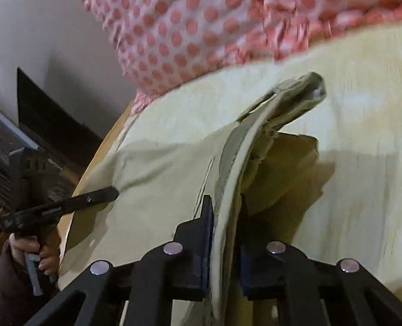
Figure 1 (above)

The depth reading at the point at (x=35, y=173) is 271 mm.
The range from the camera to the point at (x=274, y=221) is 149 mm.
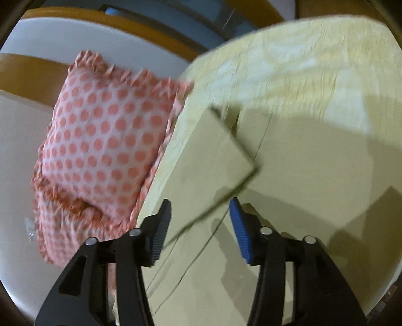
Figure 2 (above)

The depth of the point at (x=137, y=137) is 348 mm.
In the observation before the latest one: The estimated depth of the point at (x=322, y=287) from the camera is 64 mm.
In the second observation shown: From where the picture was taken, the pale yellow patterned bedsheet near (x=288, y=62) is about 123 mm away.
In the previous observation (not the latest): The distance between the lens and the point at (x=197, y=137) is 299 mm.
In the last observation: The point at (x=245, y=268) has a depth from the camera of 103 mm.
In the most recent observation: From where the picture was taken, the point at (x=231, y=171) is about 145 mm away.
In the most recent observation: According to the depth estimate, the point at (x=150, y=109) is 351 mm from the camera.
